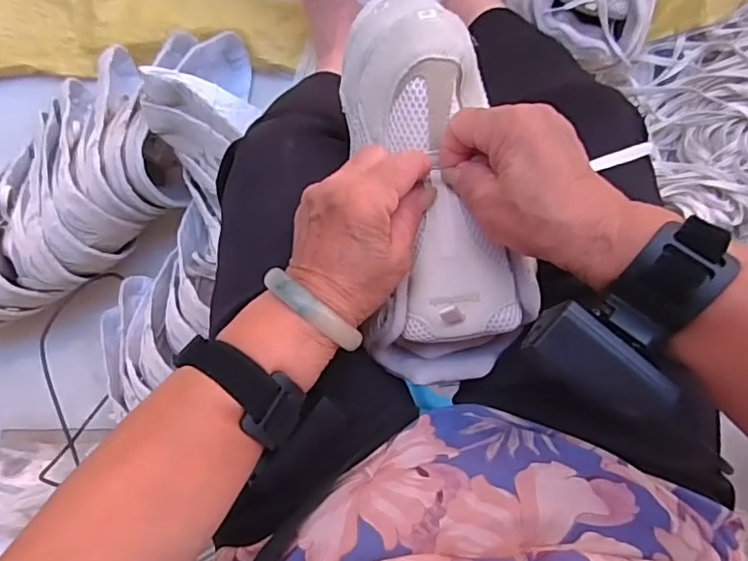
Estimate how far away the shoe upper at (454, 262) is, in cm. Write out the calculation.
Edges: (415, 0), (457, 383)
Actual size ≈ 25.4 cm
Apparent size = sqrt((457 - 415)^2 + (383 - 0)^2) = 385 px
Focal length ≈ 550 px
Distance from the camera = focal length * actual size / apparent size = 550 * 25.4 / 385 = 36.3 cm
